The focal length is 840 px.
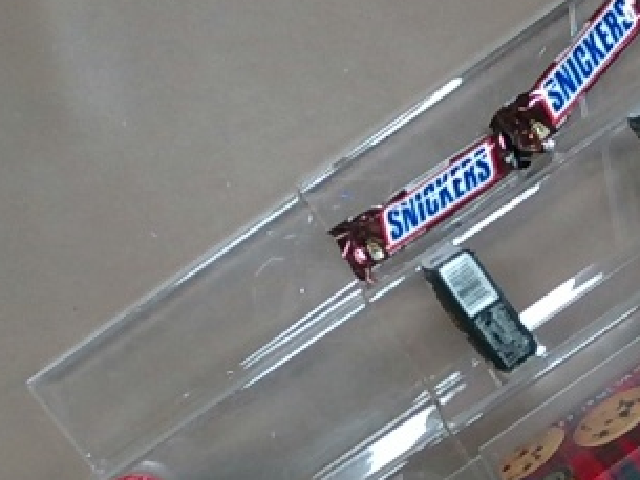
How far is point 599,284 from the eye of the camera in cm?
56.8

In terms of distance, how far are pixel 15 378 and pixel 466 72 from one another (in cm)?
37.3

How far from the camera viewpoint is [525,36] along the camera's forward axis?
1.847 feet

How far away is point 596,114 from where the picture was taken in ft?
1.808

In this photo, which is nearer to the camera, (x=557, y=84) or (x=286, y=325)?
(x=557, y=84)

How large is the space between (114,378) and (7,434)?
0.084m

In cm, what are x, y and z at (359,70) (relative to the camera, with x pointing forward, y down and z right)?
(57.4, -11.5, 2.8)

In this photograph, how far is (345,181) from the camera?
0.572 meters

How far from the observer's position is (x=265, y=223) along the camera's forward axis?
22.66 inches

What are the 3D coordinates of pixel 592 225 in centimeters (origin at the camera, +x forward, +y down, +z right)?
(56.8, -1.1, 19.0)

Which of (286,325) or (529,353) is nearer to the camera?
(529,353)

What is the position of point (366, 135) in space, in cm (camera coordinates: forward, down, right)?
(57.3, -7.1, 3.2)

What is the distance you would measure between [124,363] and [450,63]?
0.303m

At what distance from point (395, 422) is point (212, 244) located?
17.7 cm

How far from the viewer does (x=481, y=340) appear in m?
0.464

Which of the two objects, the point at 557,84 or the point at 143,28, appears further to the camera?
the point at 143,28

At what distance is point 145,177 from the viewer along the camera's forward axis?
22.99 inches

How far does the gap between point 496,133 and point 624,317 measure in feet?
0.543

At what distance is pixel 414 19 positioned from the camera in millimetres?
570

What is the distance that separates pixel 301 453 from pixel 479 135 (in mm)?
255

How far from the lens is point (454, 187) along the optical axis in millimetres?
496
